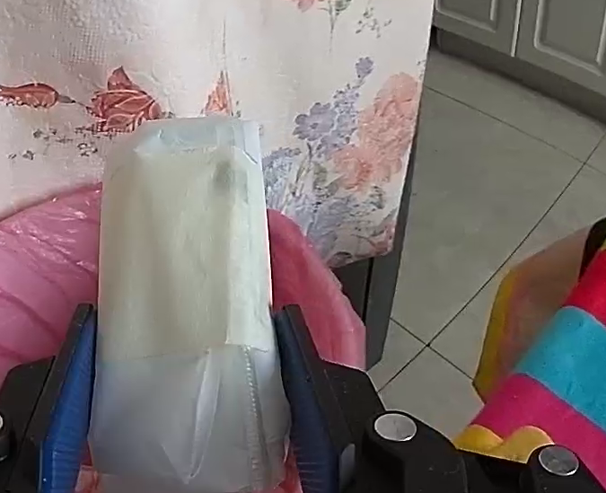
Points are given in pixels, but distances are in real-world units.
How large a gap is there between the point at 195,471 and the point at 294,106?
1.186ft

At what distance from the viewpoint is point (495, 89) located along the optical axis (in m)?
1.709

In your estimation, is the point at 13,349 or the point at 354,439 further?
the point at 13,349

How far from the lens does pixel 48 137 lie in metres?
0.291

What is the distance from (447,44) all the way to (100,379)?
1.968 meters

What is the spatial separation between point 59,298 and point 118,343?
25.7 centimetres

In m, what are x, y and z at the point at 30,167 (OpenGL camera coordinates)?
(-0.160, 0.045, -0.297)

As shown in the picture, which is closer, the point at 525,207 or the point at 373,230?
the point at 373,230

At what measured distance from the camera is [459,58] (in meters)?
1.846

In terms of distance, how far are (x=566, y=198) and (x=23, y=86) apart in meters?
1.365

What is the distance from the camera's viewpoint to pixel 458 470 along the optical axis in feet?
0.247

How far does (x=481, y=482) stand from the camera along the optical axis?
0.081 m

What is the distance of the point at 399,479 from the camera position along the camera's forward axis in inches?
2.98

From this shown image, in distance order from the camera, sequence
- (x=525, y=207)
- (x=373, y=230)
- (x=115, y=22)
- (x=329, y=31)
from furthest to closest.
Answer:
(x=525, y=207) → (x=373, y=230) → (x=329, y=31) → (x=115, y=22)

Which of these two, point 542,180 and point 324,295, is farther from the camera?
point 542,180

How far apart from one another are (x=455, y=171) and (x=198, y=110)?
1.215 metres

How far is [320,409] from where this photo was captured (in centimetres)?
9.1

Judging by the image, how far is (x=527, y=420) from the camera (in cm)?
28.1

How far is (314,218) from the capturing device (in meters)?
0.529

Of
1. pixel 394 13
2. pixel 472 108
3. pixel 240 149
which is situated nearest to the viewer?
pixel 240 149

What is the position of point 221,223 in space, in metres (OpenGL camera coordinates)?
(-0.017, 0.005, -0.117)

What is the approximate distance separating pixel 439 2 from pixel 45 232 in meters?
1.770

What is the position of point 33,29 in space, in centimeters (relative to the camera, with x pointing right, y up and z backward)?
(-13.5, 11.1, -24.3)
